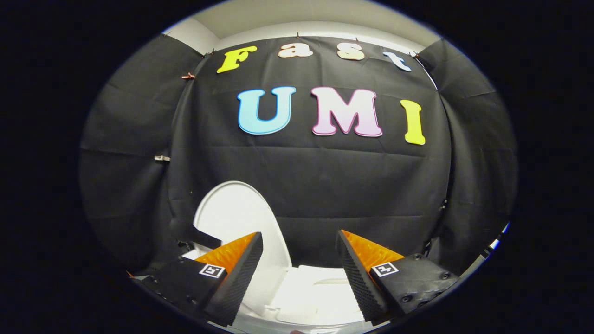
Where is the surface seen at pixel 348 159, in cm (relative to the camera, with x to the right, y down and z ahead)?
(22.8, -7.6, 71.0)

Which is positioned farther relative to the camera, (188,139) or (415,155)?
(188,139)

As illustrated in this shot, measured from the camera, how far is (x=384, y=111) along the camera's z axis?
0.69 meters

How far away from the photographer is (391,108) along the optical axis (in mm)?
680

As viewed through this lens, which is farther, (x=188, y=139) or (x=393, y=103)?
(x=188, y=139)

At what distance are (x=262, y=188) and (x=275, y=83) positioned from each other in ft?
2.21

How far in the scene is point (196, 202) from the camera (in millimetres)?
755

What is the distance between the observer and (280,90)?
2.359 feet

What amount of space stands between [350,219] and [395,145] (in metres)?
0.51

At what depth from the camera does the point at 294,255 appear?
735 mm

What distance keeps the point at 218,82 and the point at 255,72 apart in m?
0.27

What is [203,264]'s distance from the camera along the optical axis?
0.07m

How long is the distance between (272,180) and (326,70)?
795 mm

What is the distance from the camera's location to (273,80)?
719 mm

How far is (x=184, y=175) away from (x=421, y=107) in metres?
1.58

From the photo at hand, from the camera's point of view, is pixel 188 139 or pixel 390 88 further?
pixel 188 139

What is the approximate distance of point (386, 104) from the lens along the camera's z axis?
2.235 ft

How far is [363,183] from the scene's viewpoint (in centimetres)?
70.7

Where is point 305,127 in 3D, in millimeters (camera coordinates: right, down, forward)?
(19, -259, 719)

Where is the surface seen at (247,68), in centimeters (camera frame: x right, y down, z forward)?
(-35.2, -78.4, 72.2)

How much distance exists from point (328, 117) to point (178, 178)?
98.2 centimetres
